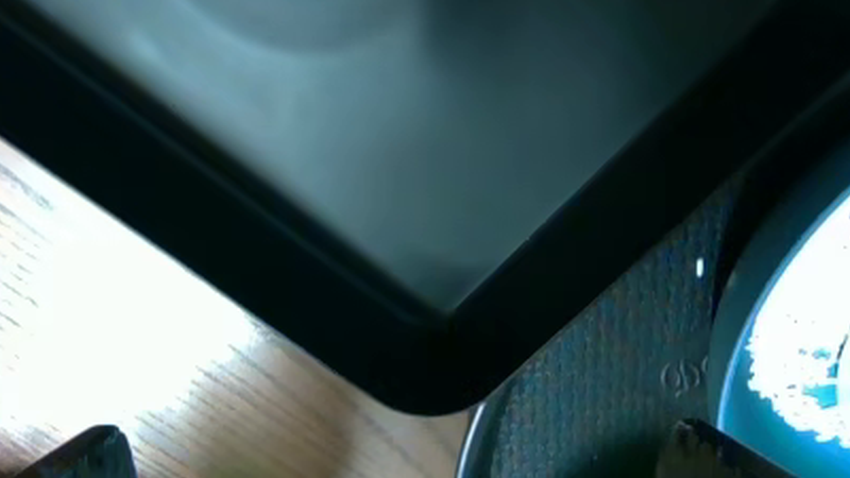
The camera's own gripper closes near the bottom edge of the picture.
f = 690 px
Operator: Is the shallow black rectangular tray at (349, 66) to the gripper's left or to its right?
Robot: I'd say left.
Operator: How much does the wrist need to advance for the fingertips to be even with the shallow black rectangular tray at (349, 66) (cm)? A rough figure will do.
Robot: About 14 centimeters, forward only.
